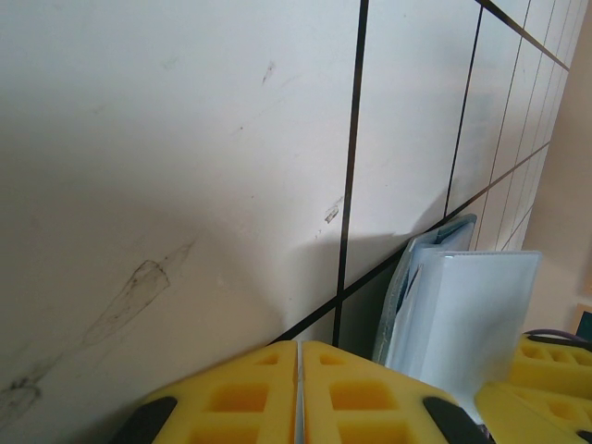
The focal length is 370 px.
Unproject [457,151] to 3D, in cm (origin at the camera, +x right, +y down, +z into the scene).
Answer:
(8.0, -3.6, 17.8)

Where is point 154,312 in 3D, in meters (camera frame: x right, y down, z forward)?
(-0.024, 0.015, 0.062)

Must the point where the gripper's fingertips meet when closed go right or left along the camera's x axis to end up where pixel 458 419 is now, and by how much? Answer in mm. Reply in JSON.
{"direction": "right", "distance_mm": 24}

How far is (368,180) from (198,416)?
7.9cm

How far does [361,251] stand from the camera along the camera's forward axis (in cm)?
12.0

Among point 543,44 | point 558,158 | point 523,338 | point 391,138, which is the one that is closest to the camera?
point 391,138

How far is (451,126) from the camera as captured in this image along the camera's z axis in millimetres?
163

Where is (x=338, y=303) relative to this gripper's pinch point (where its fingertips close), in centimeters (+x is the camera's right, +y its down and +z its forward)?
(1.2, -0.9, 2.2)

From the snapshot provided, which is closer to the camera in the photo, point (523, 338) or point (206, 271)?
point (206, 271)

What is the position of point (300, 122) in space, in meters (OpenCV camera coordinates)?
(0.001, -0.022, 0.080)

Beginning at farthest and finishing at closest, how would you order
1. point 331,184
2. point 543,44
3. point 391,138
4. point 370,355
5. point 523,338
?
point 543,44 → point 523,338 → point 370,355 → point 391,138 → point 331,184

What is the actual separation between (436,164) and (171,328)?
0.13 metres

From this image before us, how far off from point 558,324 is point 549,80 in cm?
48.4

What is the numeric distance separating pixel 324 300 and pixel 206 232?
0.05 metres

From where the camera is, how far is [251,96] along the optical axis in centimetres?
6.7

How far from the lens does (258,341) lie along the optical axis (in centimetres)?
8.7

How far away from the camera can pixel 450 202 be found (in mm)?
190

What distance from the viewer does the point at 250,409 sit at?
72 mm

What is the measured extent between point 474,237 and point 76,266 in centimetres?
26.8

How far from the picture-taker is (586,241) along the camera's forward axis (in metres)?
0.60

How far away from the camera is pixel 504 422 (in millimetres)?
150

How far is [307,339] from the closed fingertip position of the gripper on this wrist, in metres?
0.01

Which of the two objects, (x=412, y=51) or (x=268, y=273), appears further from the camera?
(x=412, y=51)

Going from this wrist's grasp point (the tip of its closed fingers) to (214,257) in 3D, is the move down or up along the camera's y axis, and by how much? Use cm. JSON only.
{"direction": "up", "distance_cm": 2.8}

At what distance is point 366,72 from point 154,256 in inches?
2.82

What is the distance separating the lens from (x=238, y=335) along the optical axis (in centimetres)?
8.1
